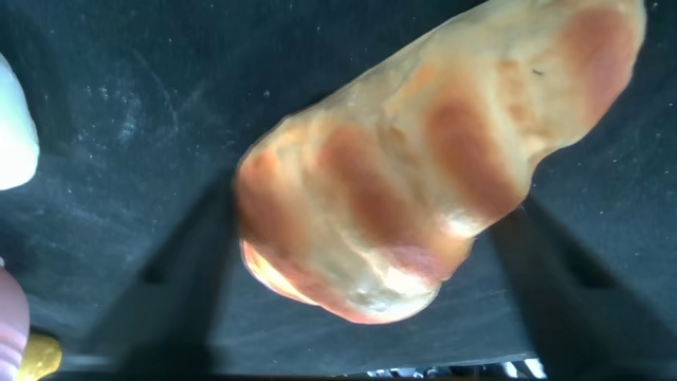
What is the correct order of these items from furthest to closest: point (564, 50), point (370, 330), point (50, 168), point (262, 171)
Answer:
1. point (370, 330)
2. point (50, 168)
3. point (262, 171)
4. point (564, 50)

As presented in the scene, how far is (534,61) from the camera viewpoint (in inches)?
2.66

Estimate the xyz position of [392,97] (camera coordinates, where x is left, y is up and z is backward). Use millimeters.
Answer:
(-13, 22, -80)

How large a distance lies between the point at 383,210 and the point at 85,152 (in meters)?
0.12

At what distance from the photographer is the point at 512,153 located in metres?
0.08

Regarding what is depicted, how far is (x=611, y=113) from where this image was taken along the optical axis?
95 millimetres

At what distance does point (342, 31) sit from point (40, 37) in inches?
3.26

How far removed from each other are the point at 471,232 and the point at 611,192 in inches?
2.75

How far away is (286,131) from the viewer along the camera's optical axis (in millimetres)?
94

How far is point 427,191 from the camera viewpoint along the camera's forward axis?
0.08 metres

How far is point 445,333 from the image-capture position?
0.25 m

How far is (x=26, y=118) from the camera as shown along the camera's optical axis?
0.363 ft

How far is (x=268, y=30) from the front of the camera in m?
0.09

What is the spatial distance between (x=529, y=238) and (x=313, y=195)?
6.1cm

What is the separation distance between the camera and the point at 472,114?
0.07 meters

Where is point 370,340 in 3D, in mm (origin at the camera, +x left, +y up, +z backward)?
(-28, -118, -276)

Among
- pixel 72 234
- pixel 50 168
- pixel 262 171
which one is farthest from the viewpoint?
pixel 72 234

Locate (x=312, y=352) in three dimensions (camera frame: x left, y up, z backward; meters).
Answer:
(0.022, -0.146, -0.315)

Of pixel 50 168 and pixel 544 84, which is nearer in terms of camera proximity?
pixel 544 84

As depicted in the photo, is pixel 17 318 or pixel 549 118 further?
pixel 17 318

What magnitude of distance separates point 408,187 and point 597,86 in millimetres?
43

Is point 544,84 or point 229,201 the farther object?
point 229,201

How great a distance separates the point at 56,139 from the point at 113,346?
0.10 meters
